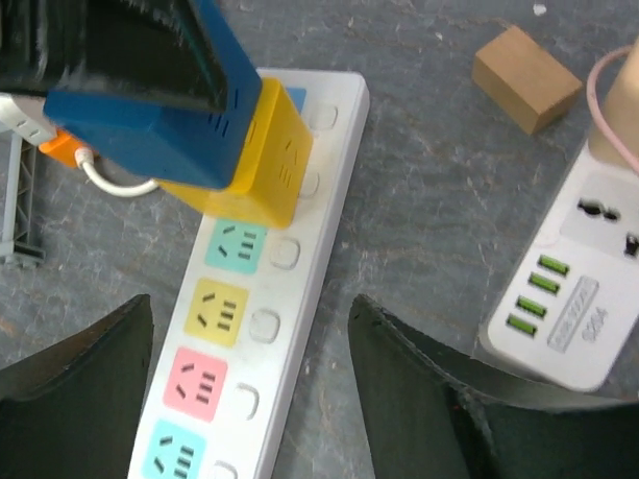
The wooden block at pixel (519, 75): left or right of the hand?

The answer is right.

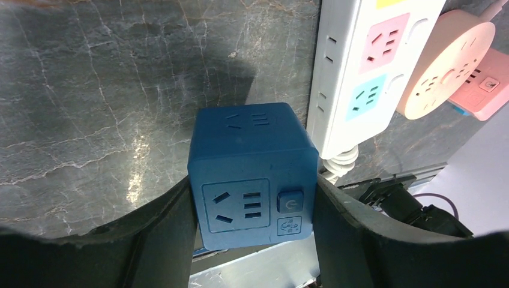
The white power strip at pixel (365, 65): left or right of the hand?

The answer is right.

